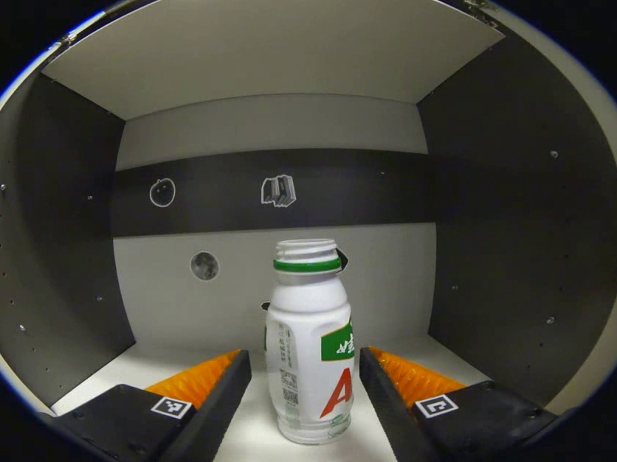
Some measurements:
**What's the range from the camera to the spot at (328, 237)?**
roughly 29.4 centimetres

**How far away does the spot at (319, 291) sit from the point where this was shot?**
roughly 12.5 centimetres

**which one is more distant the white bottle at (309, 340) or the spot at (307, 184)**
the spot at (307, 184)

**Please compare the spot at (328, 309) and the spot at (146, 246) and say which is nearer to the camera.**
the spot at (328, 309)

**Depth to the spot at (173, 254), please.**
roughly 27.5 centimetres

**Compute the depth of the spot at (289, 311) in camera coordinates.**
roughly 12.1 centimetres

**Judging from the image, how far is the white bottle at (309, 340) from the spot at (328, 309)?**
roughly 2.3 centimetres

